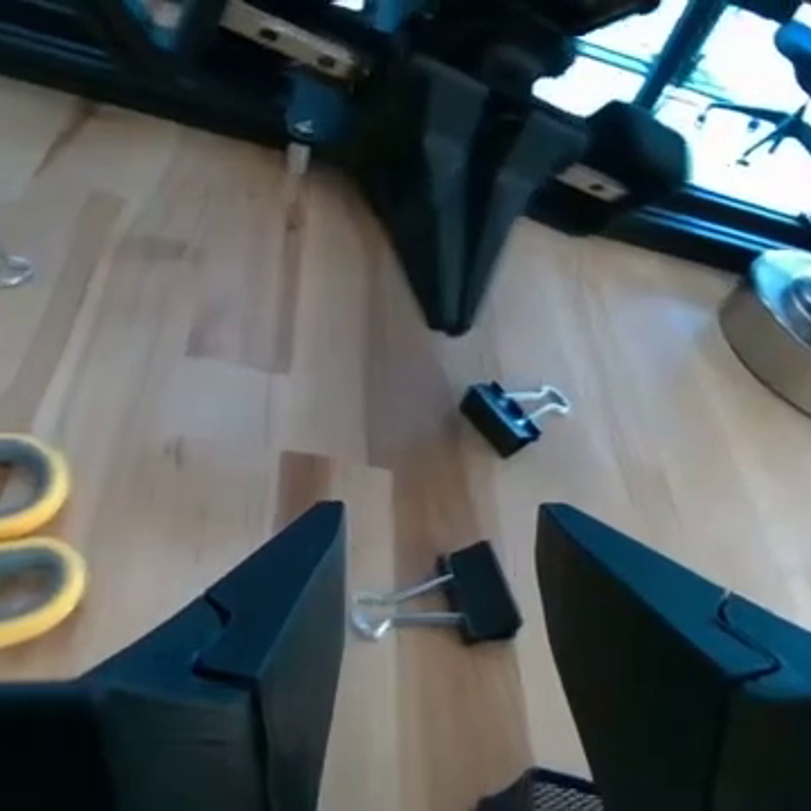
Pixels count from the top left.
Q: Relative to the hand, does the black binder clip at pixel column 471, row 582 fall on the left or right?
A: right
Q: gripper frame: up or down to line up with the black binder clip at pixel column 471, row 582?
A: down
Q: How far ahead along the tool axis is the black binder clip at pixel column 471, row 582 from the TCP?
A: 12.0 cm
